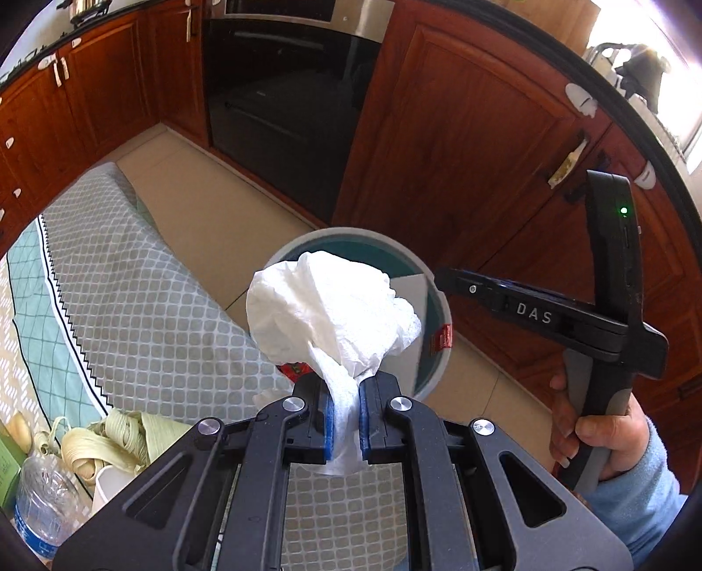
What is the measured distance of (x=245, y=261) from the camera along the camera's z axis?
77.5cm

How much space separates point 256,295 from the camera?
11.2cm

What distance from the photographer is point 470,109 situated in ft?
1.041

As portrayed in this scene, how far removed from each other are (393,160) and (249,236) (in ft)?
1.732

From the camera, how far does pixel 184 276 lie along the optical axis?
21.4cm

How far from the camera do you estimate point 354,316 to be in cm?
10.3

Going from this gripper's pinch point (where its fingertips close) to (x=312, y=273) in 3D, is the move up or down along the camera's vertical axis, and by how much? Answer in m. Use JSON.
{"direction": "up", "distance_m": 0.039}

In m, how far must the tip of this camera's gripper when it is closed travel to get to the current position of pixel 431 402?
0.668

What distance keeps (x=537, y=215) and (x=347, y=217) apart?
17.85 inches

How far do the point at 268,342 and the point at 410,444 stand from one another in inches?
2.93

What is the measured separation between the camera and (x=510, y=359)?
0.644 metres

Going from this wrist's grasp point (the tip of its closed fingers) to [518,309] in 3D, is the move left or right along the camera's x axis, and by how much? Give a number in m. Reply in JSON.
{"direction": "right", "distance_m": 0.090}

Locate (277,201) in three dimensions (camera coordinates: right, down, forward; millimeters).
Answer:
(-218, -280, 855)

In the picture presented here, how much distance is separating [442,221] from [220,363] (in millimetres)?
472

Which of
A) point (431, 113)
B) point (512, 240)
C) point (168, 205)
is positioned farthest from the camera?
point (168, 205)

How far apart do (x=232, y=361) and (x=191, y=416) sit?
55mm

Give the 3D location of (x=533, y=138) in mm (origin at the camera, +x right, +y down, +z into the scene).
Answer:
(282, -218, 282)

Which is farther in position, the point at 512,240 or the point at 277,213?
the point at 277,213

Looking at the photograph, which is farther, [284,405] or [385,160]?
[385,160]

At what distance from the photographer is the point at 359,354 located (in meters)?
0.095

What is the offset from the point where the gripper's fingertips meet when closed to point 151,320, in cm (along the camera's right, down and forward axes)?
(-16.0, -0.5, 5.2)

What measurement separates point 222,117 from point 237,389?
86.0 cm

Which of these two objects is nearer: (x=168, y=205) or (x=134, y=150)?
(x=168, y=205)

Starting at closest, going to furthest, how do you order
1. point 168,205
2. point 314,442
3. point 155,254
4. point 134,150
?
1. point 314,442
2. point 155,254
3. point 168,205
4. point 134,150

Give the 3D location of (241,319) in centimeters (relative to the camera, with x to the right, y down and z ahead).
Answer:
(-27.8, 9.4, 69.8)

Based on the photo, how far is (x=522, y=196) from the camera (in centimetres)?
35.9

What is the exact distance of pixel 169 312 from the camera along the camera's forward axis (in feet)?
0.621
